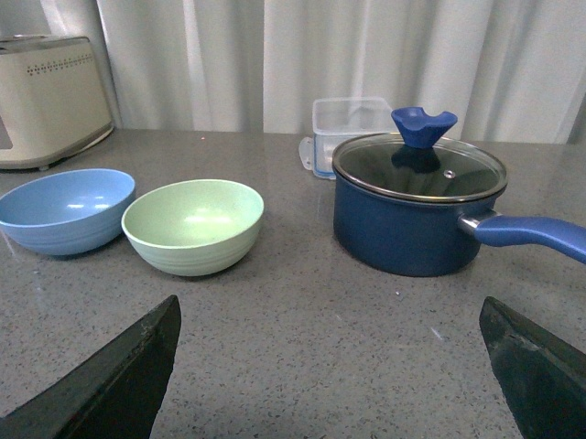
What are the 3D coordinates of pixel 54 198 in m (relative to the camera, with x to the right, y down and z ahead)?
(-0.279, -0.030, 0.422)

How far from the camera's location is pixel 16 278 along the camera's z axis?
13.74 inches

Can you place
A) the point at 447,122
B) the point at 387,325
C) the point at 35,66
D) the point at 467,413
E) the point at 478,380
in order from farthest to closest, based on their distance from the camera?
the point at 35,66
the point at 447,122
the point at 387,325
the point at 478,380
the point at 467,413

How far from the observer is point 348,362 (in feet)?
0.87

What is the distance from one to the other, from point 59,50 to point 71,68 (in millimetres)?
35

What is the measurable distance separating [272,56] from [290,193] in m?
0.31

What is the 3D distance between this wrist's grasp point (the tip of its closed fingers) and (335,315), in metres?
0.21

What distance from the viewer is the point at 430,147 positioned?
13.89 inches

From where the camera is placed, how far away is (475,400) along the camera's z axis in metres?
0.24

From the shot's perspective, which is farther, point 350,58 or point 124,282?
point 350,58

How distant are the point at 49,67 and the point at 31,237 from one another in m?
0.37

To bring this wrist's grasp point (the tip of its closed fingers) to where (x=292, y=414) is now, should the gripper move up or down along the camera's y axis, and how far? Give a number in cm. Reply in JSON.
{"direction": "down", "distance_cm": 10.0}

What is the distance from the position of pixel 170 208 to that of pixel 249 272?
118mm

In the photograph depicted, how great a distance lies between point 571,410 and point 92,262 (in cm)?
39.5

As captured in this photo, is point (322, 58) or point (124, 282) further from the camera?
point (322, 58)

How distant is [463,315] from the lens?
30.7 centimetres

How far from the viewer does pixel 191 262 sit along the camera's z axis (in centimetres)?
30.9

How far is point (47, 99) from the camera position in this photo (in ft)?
1.83

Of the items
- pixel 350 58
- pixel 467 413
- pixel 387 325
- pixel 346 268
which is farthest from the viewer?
pixel 350 58

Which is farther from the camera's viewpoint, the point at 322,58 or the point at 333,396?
the point at 322,58

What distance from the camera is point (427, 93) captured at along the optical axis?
26.58 inches

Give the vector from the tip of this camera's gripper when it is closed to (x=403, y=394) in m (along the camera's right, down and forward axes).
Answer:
(0.066, 0.093, 0.143)

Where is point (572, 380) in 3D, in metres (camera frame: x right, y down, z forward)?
(0.055, 0.031, 0.071)

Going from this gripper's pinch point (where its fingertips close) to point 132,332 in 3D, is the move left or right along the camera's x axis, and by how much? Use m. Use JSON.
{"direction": "left", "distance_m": 0.044}

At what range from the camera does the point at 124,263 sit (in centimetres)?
36.8

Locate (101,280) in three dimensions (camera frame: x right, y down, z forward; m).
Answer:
(-0.184, 0.054, 0.347)

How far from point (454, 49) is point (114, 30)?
0.61 metres
